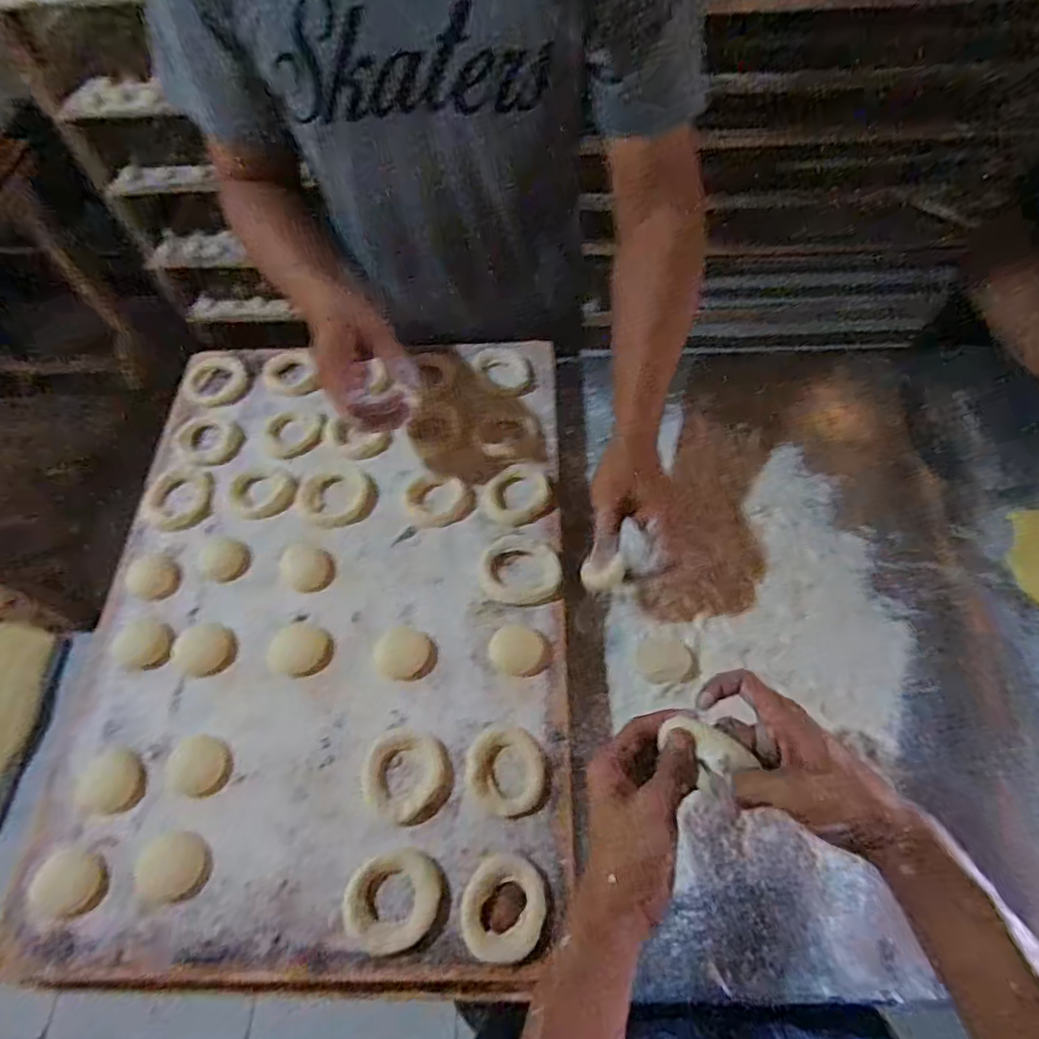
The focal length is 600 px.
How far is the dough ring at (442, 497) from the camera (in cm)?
59.4
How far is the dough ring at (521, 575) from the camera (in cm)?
55.0
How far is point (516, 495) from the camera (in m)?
0.58
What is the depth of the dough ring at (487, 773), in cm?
47.3
